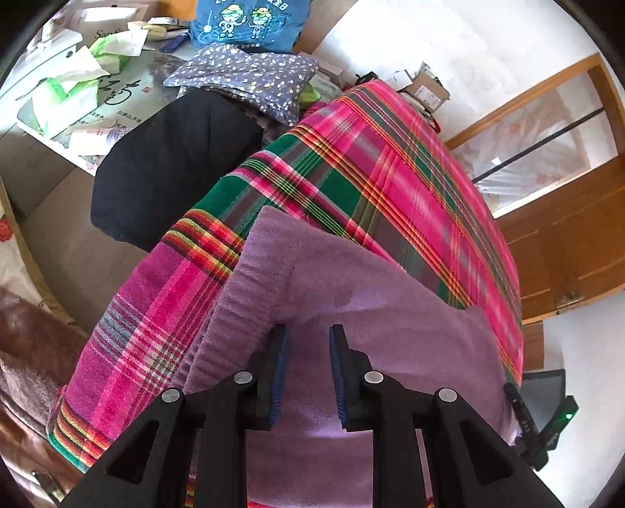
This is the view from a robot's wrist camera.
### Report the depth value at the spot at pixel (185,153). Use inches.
Around 9.0in

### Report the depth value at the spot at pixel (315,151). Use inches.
Around 7.9in

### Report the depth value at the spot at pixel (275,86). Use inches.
Around 11.2in

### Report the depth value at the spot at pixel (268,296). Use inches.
Around 4.5in

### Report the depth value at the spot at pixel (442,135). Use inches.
Around 43.5in

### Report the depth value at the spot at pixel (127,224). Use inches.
Around 7.8in

